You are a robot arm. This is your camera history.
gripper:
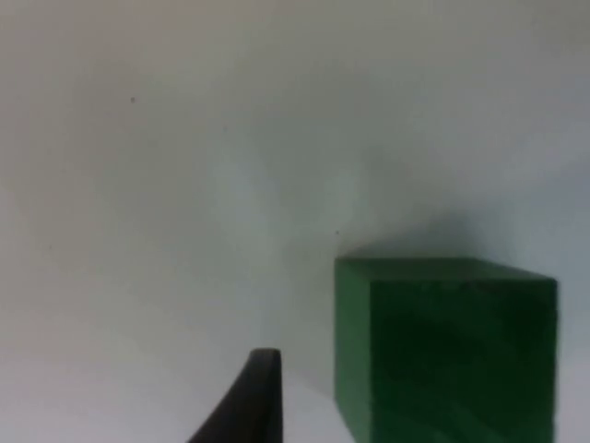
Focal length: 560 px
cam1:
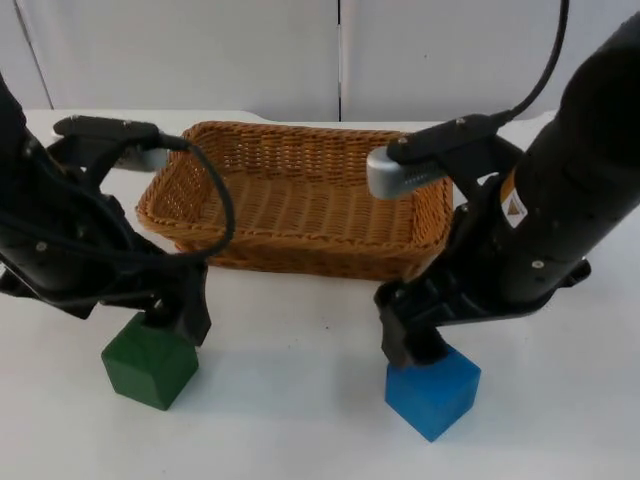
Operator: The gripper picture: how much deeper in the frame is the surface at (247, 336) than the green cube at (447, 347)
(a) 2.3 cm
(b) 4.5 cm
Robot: b
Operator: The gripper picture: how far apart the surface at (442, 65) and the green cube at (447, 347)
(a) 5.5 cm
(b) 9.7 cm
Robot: b
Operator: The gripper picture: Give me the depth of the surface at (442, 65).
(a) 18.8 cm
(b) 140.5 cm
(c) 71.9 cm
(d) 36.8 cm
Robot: a
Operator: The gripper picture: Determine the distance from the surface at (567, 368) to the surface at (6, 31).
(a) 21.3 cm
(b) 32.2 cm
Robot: a
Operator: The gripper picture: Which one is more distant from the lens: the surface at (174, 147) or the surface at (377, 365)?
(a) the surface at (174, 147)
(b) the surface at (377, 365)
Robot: a
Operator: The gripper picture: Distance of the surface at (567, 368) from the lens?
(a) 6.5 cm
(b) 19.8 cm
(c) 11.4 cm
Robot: b
